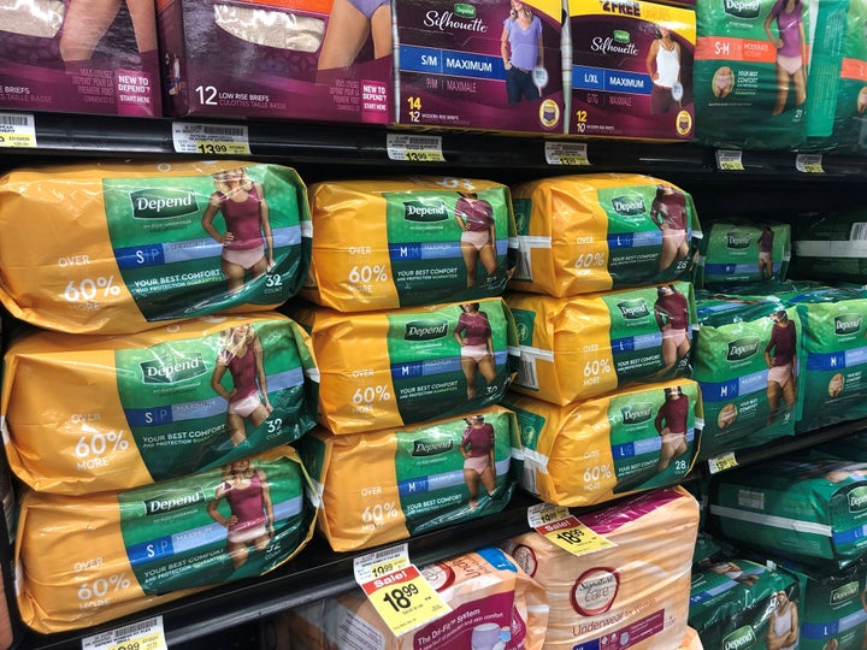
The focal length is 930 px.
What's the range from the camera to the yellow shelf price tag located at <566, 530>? approx. 132.0 centimetres
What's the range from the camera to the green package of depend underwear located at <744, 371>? approx. 145.3 centimetres
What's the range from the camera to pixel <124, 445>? approx. 99.8 centimetres
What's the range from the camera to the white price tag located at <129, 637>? approx. 103.5 centimetres
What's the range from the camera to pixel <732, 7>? approx. 136.7 centimetres
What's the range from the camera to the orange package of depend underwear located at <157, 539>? approx. 103.0 centimetres
